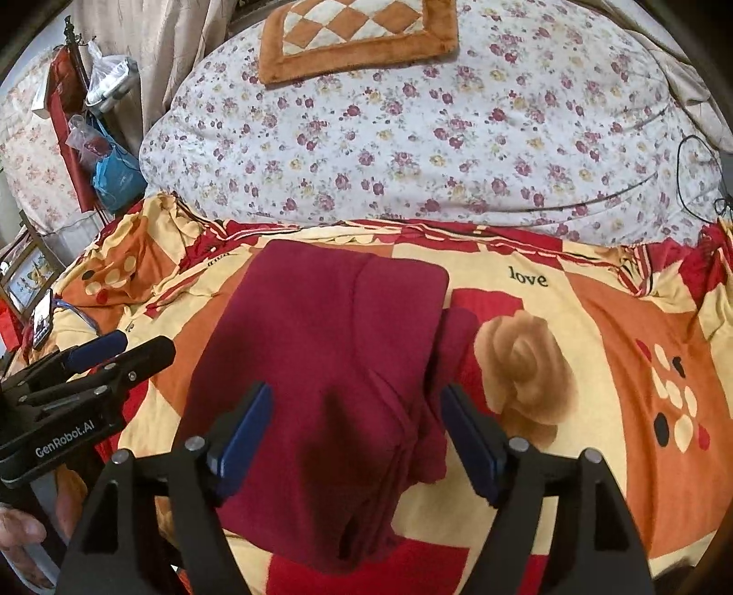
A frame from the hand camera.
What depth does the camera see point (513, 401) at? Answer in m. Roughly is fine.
approximately 0.19 metres
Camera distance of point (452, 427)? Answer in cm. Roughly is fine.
approximately 10 centimetres
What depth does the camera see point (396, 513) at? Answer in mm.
approximately 153 millimetres
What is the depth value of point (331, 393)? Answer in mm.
approximately 165 millimetres
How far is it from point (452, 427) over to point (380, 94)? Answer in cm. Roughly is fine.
approximately 52 centimetres
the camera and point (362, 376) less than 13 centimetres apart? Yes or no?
no
